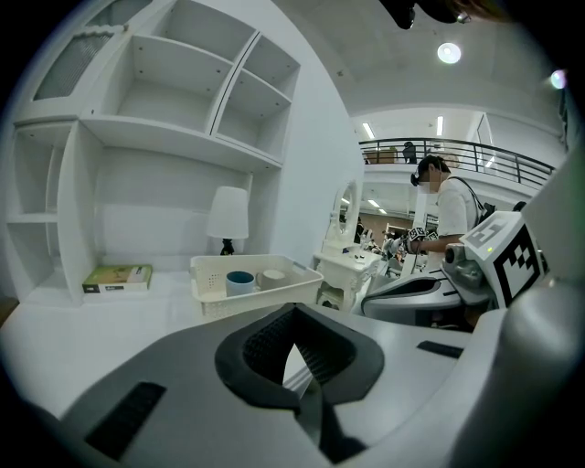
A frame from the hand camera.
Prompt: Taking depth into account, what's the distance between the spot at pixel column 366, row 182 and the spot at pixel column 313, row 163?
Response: 3503mm

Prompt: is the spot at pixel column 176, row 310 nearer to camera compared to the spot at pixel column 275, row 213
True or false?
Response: true

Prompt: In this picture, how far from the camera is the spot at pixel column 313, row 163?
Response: 1016mm

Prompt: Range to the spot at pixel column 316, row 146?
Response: 1002mm

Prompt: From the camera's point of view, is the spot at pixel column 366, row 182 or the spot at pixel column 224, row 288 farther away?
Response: the spot at pixel column 366, row 182

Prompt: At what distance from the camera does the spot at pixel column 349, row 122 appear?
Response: 1344mm

